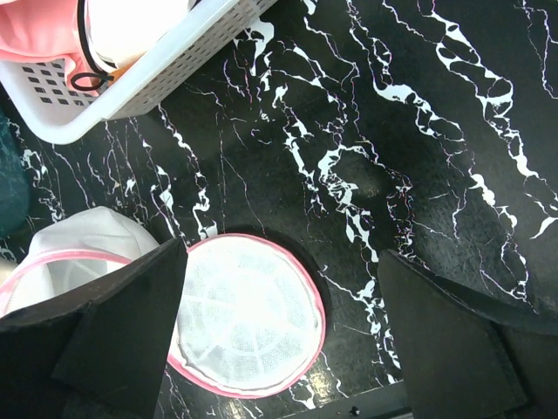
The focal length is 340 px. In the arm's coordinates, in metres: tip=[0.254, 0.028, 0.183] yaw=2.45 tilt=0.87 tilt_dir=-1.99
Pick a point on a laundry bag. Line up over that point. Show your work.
Laundry bag: at (85, 246)
Spot straight below the gripper: (338, 226)
Offset right in the image ~ -0.192 m
Offset up in the image ~ -0.012 m
Image right, in the arm's axes = (cos(yaw), sin(yaw)) = (cos(2.45), sin(2.45)) = (-0.770, 0.638)
Image up, in the arm's axes = (-sin(yaw), cos(yaw)) = (-0.638, -0.770)
Move = offset right * image right + offset up * image up = -0.192 * (-0.770, 0.638) + (-0.012) * (-0.638, -0.770) = (0.155, -0.113) m
New position = tip + move = (0.254, 0.028) + (0.155, -0.113) = (0.409, -0.085) m
Length of the move = sqrt(0.155**2 + (-0.113)**2) = 0.192 m
Lined up to begin with (within 0.02 m)? 0.192 >= 0.02, so no
